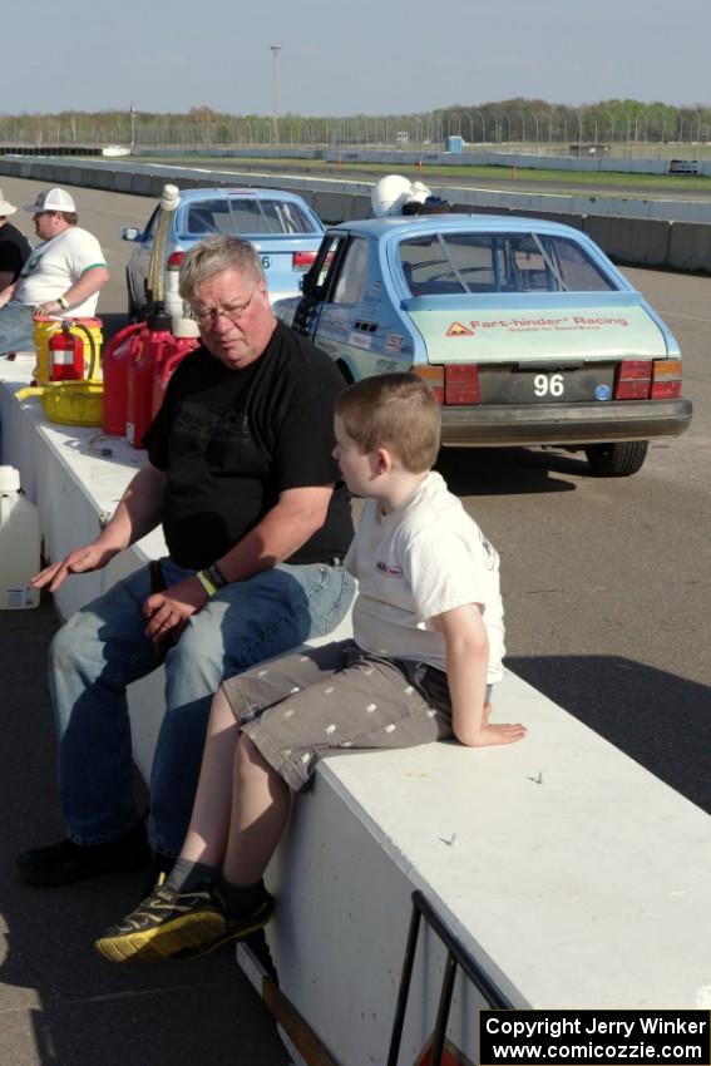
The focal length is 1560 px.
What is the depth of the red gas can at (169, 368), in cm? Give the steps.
Opposite edges: (198, 341), (151, 414)
True size ≈ 39.9 cm
Size in pixels = √((198 − 151)² + (414 − 341)²) = 87 px
Depth = focal length × true size ÷ size in pixels = 1560 × 39.9 ÷ 87 = 715.4 cm
